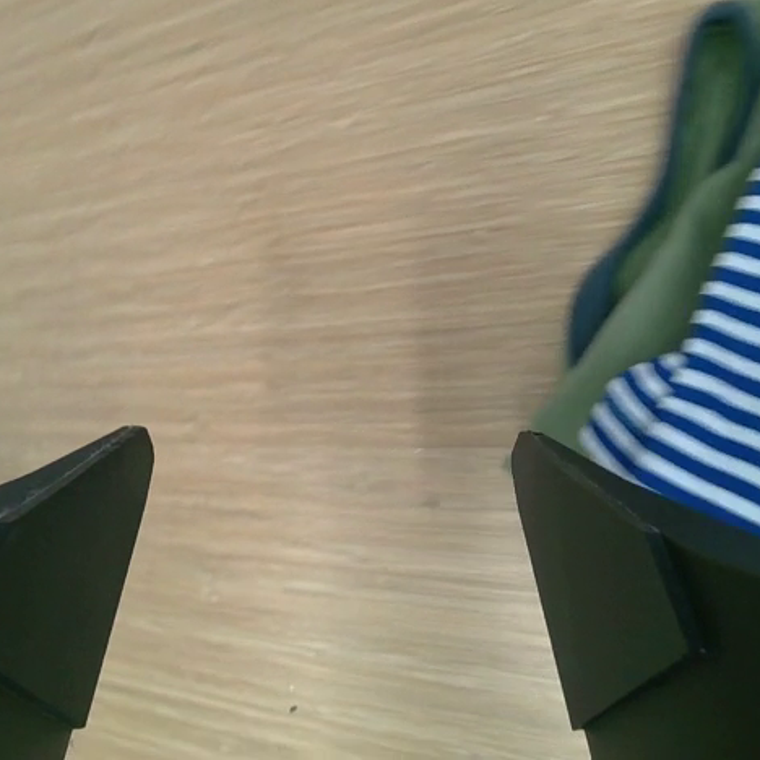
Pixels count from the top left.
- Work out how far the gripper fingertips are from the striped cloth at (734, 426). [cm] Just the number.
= 12.6
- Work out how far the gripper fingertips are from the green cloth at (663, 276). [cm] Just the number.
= 15.2
